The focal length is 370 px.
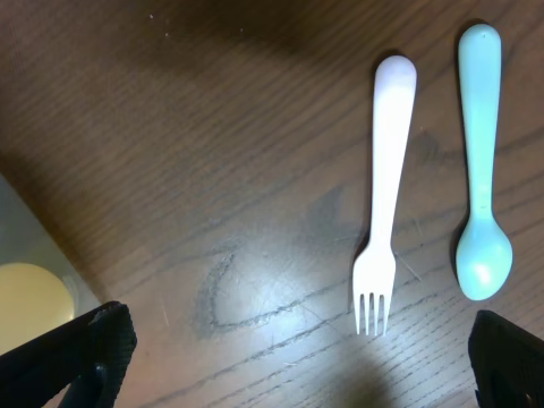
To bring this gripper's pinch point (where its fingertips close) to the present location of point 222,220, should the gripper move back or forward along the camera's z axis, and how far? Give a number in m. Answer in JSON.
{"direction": "forward", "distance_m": 0.124}

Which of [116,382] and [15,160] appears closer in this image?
[116,382]

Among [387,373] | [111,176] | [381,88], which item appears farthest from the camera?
[387,373]

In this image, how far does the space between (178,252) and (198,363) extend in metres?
0.08

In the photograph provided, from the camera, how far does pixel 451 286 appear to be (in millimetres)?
221

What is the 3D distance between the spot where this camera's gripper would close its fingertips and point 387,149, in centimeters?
13.3

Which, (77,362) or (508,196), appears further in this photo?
(508,196)

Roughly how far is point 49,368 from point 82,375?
11 millimetres

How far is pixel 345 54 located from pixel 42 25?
0.16 metres

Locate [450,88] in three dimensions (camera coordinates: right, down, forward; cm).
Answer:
(9.8, -6.3, 19.3)

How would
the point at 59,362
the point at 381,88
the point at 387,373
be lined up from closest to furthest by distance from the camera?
the point at 59,362, the point at 381,88, the point at 387,373

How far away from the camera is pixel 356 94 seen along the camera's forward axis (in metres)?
0.20

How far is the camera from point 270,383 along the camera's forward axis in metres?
0.24

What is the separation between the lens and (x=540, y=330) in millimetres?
225

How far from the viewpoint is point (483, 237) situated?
204 mm

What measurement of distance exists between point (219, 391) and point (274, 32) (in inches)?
8.90

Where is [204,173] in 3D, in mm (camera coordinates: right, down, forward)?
(-38, -17, 213)

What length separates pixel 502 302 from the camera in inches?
8.73

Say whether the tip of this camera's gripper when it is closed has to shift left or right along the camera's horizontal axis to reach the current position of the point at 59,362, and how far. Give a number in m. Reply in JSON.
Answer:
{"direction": "left", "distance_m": 0.047}

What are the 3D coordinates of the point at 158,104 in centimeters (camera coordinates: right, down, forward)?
(-6.2, -5.4, 20.5)

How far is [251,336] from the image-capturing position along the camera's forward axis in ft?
0.78

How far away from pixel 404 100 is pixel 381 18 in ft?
0.14

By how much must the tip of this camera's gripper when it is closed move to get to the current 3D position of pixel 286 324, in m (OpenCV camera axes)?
(0.003, 0.042, 0.139)

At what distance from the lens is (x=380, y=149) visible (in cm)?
19.8

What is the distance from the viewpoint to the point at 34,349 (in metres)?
0.07

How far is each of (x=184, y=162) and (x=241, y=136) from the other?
3.6 centimetres

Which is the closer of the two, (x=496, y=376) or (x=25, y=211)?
(x=496, y=376)
